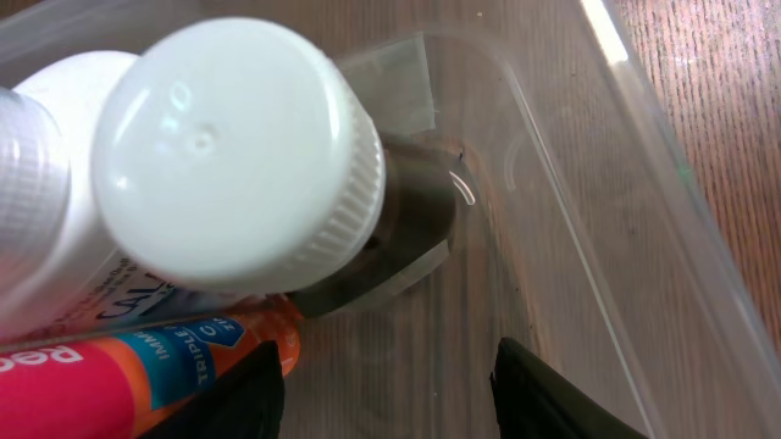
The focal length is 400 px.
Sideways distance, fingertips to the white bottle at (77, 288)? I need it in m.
Left by 0.057 m
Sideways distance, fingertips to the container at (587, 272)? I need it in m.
Right by 0.071 m
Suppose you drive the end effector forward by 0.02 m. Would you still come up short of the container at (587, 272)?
Yep
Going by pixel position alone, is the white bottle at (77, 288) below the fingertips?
Nope
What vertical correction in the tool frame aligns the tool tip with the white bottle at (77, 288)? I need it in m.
Up by 0.029 m
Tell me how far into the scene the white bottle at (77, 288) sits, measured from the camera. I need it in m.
0.073 m
